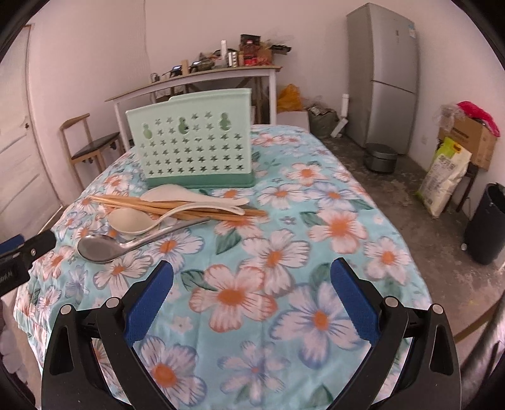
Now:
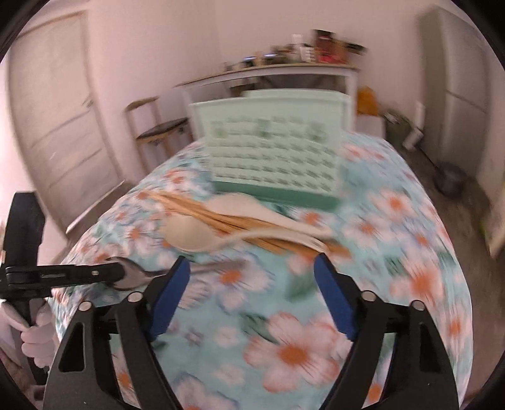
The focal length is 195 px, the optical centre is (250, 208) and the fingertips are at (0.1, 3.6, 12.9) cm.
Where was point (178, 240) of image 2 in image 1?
[122, 227]
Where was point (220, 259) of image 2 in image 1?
[158, 235]
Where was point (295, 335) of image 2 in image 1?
[229, 280]
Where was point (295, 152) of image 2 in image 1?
[211, 141]
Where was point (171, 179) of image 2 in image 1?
[110, 183]
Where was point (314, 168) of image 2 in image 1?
[228, 153]
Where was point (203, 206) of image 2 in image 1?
[138, 199]
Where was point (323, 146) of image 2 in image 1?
[234, 133]
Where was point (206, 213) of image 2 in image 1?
[142, 203]
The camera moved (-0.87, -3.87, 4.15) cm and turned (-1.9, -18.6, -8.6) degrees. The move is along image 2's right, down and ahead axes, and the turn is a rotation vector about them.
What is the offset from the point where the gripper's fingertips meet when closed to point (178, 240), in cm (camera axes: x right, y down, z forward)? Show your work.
Same point in image 1: (122, 227)
Lens distortion: large, but it mostly cancels out here
Corrected for the turn = (122, 227) rotated by (1.9, 18.6, 8.6) degrees = (198, 206)
Shift in y = 206 - 240 = -34 px
Pixels from centre = 206 - 208 = -2 px
Depth = (focal length * move down - pixels from centre * move ahead) / shift = (195 * (-3.87) - (-2) * 4.15) / (-34) = (-754.65 - (-8.3)) / (-34) = -746.35 / (-34) = 22.0 cm
Right of the camera: about -8.5 cm
Down from the camera: about 3.8 cm
Offset = (right, down, depth) - fingertips = (-8.5, 3.8, 22.0) - (0.1, 3.6, 12.9) = (-8.6, 0.2, 9.1) cm
Between the fingers? no
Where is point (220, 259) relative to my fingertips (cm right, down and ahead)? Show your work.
Same point in image 1: (158, 235)
Lens distortion: small
Corrected for the turn = (158, 235) rotated by (1.9, 18.6, 8.6) degrees = (225, 218)
Shift in y = 218 - 259 = -41 px
Pixels from centre = 218 - 208 = 10 px
Depth = (focal length * move down - pixels from centre * move ahead) / shift = (195 * (-3.87) - 10 * 4.15) / (-41) = (-754.65 - 41.5) / (-41) = -796.15 / (-41) = 19.4 cm
Right of the camera: about -3.1 cm
Down from the camera: about 5.3 cm
Offset = (right, down, depth) - fingertips = (-3.1, 5.3, 19.4) - (0.1, 3.6, 12.9) = (-3.2, 1.7, 6.5) cm
Between the fingers? no
